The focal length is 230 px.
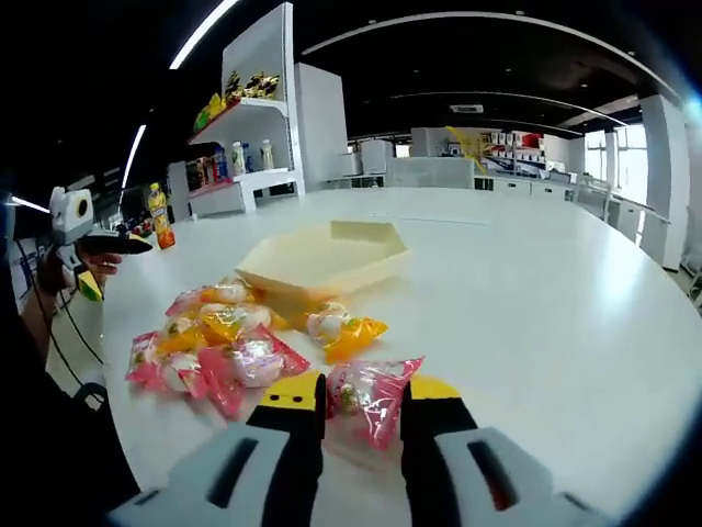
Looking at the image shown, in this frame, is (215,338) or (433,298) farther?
(433,298)

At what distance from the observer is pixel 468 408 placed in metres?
0.10

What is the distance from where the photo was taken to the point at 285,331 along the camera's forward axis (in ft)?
0.61

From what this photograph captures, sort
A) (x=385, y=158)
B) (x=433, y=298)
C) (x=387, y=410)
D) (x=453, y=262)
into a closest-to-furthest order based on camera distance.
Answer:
(x=387, y=410), (x=433, y=298), (x=453, y=262), (x=385, y=158)

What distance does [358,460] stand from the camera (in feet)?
0.28

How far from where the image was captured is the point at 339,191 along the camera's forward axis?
1150mm

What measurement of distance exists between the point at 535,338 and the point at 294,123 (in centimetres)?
130.3

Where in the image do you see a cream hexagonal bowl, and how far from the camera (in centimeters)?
(318, 258), 31.9 centimeters

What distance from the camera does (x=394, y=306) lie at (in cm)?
20.7

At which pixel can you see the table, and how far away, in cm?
(494, 291), 20.8 cm

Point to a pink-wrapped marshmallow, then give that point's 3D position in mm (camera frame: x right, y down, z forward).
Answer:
[368,397], at (3, 55, 84)

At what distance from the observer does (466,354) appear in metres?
0.14

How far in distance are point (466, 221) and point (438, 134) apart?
700.2 centimetres

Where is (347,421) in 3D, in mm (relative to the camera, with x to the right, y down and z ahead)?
(-8, 87, 107)

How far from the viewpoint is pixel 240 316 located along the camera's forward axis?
0.545ft

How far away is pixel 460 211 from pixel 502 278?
0.35 metres

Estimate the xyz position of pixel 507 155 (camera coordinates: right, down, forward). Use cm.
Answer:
(450.3, -335.4, 552.3)

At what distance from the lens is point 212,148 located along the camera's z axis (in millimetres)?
4556

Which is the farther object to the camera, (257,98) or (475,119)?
(475,119)

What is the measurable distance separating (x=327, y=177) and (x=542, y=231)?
9.647 ft
